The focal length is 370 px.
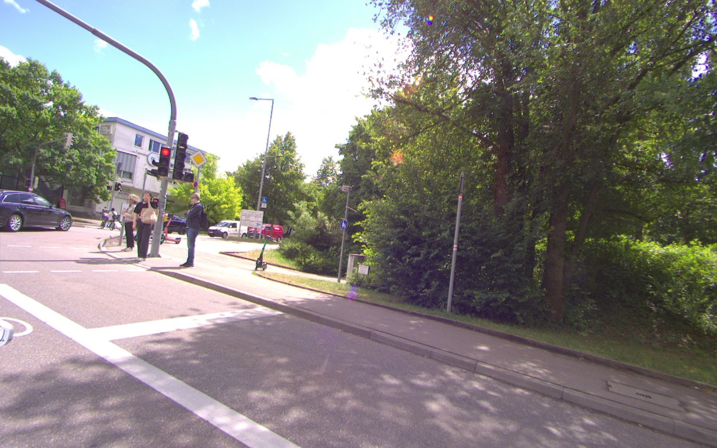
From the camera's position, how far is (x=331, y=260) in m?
21.3

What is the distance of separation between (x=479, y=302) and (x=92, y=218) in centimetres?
4230

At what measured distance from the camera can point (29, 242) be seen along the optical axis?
11139mm

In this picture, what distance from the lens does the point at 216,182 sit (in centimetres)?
4598

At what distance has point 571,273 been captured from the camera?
9.48 meters

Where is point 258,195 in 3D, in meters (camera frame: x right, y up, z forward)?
(-7.75, 2.82, 28.12)

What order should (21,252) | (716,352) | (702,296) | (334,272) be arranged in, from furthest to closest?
(334,272), (702,296), (21,252), (716,352)

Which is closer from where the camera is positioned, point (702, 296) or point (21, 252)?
point (21, 252)

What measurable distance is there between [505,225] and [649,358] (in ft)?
11.4

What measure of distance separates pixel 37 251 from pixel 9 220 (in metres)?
5.41

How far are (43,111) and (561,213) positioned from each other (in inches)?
1500

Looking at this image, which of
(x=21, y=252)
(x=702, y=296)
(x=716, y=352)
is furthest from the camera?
(x=702, y=296)

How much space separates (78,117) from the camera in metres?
32.2

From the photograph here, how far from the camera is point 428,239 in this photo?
350 inches

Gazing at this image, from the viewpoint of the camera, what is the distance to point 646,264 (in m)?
11.0

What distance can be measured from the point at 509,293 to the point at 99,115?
1534 inches

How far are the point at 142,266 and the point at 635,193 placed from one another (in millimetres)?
13135

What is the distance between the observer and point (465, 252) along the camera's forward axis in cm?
839

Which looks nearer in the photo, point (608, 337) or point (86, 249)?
point (608, 337)

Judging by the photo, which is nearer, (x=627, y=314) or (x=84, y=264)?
(x=84, y=264)

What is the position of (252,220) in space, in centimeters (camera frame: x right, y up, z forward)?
(-760, 93, 2608)

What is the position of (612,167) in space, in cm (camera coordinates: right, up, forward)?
(604, 154, 880)

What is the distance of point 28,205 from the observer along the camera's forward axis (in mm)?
13962
